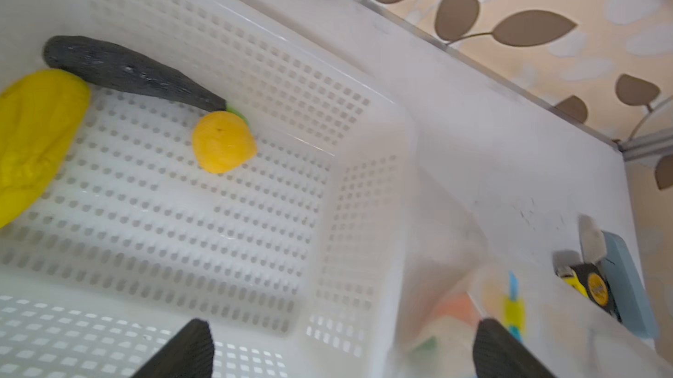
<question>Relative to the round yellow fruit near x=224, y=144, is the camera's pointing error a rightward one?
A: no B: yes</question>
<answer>B</answer>
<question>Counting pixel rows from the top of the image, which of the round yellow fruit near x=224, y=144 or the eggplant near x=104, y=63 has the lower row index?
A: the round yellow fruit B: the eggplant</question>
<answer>B</answer>
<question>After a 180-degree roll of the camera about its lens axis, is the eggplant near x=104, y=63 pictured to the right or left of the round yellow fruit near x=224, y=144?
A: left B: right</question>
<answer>B</answer>
